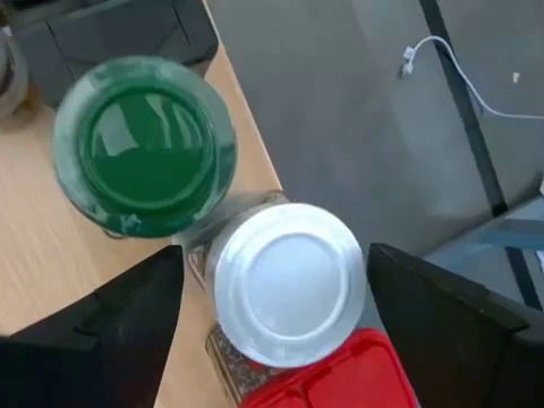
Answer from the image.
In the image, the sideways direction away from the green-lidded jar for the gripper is right.
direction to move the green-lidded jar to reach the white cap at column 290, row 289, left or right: right
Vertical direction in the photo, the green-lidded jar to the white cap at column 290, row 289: down.
